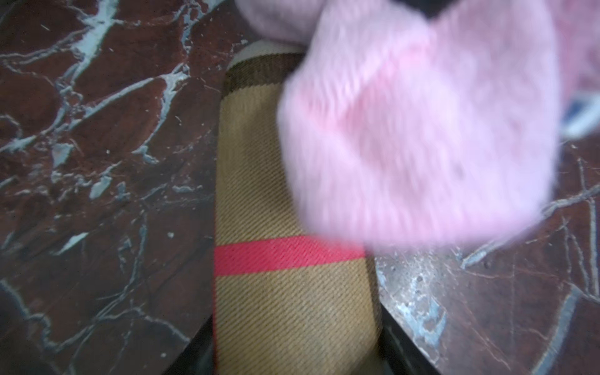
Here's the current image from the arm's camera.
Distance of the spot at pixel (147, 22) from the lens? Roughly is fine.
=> Approximately 6 inches.
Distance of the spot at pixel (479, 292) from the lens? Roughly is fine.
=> Approximately 4 inches.
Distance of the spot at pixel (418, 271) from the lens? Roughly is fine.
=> Approximately 4 inches.
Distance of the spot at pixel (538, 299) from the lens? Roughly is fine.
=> Approximately 4 inches.
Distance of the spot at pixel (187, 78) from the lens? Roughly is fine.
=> Approximately 5 inches.
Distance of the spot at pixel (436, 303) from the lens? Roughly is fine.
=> Approximately 4 inches.
